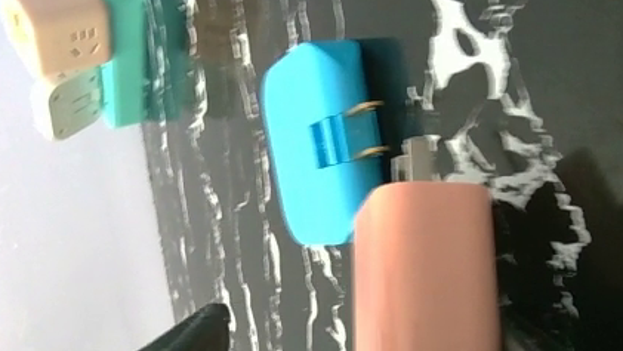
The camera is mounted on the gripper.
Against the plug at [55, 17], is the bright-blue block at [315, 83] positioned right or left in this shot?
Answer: right
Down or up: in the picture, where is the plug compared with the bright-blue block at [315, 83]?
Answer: up
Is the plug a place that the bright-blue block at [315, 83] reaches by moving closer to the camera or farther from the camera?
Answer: farther
